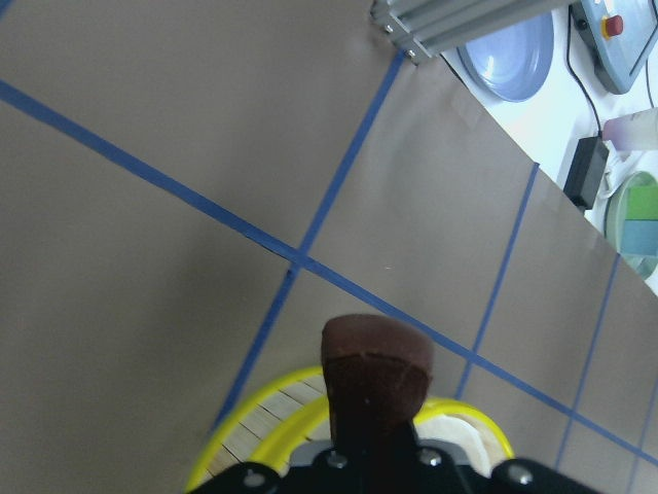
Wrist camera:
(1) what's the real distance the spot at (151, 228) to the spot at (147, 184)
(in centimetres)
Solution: 2.9cm
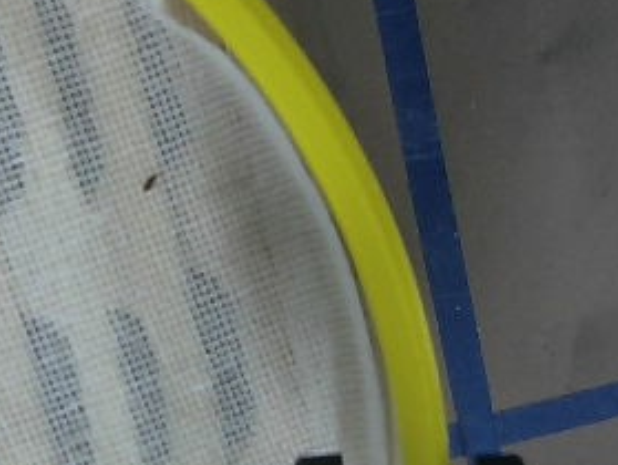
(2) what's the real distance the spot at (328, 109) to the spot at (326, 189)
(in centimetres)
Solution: 1.0cm
